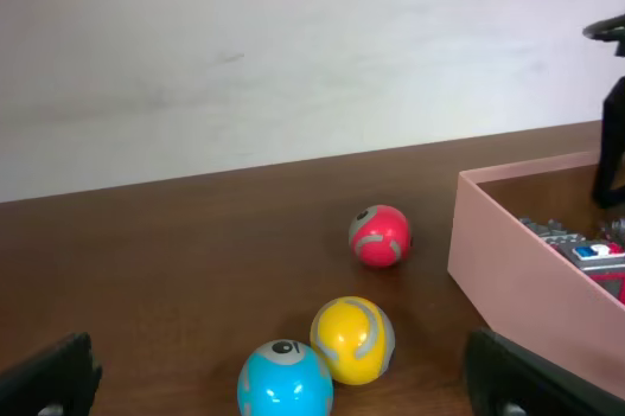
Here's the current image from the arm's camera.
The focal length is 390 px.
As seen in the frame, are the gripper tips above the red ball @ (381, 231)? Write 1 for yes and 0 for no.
0.

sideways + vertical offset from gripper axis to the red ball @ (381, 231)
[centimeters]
The in-plane displacement from the gripper axis to the red ball @ (381, 231) amounts to 8.8 centimeters to the right and 9.6 centimeters down.

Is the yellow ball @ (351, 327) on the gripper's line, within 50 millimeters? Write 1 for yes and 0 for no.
0

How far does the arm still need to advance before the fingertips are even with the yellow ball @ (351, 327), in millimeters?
Estimated 122 millimeters.

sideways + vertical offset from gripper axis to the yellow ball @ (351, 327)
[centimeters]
Move 4.4 centimeters to the right and 10.5 centimeters down.

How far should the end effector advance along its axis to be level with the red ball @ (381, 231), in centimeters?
Approx. 23.6 centimeters.

